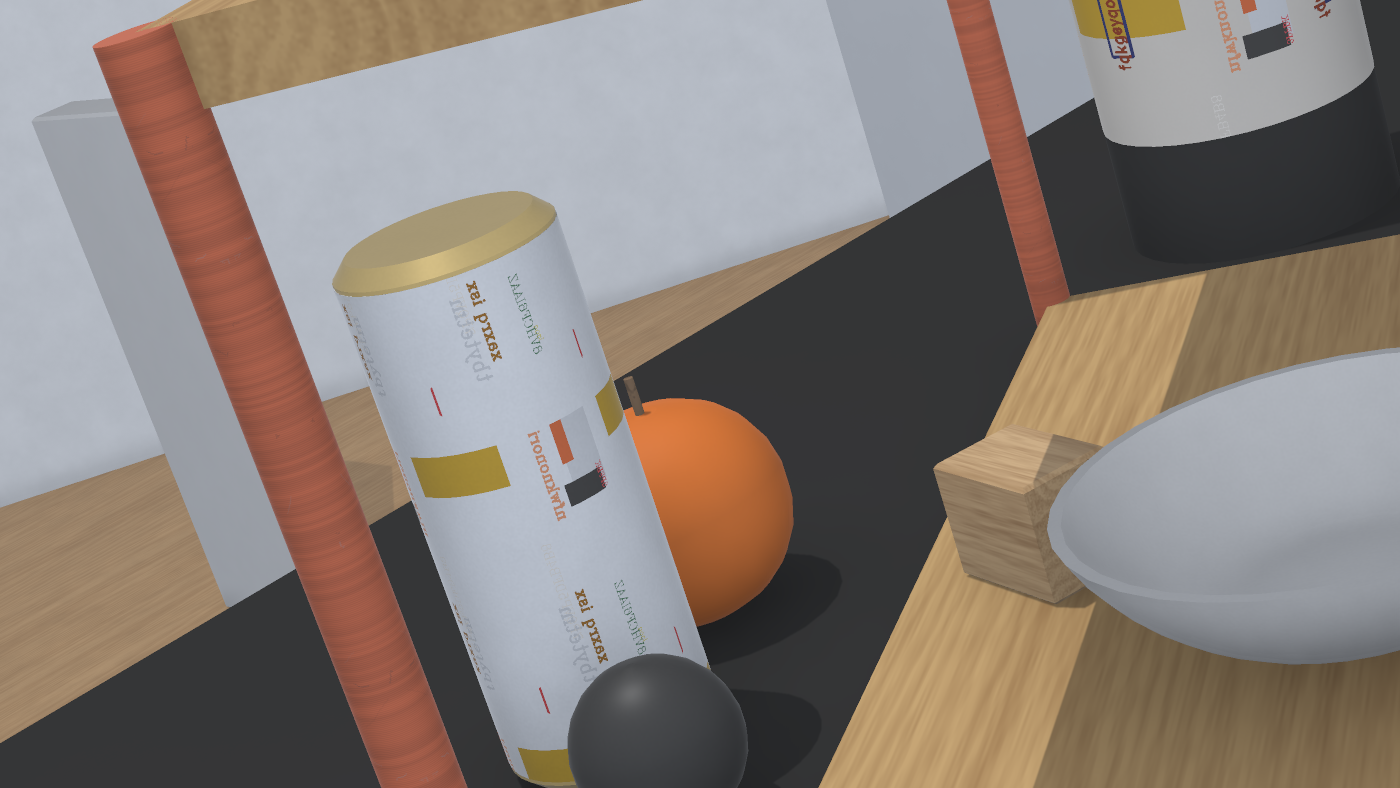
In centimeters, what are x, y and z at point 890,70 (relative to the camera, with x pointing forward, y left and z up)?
(228.2, -17.0, 28.8)

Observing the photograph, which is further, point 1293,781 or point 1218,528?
point 1218,528

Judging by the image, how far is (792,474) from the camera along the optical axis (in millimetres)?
750

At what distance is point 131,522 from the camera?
3.82 metres

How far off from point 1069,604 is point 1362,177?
0.907 feet

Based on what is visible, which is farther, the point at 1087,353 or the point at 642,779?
the point at 1087,353

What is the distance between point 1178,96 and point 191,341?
2.42 meters

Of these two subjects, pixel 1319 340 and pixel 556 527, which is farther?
pixel 1319 340

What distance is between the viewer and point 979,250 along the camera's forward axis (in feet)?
2.94

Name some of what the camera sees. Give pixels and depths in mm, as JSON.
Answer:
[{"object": "block", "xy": [1011, 508], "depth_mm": 584}]

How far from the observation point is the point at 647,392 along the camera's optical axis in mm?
862

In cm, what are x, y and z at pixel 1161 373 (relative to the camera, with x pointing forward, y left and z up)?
(70.1, -12.6, 0.6)

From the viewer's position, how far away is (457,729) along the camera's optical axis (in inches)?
25.77

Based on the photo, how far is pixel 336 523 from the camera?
370 millimetres

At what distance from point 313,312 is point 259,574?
910mm

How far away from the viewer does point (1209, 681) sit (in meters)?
0.53

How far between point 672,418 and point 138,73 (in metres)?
0.32

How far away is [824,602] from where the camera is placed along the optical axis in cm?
65.9
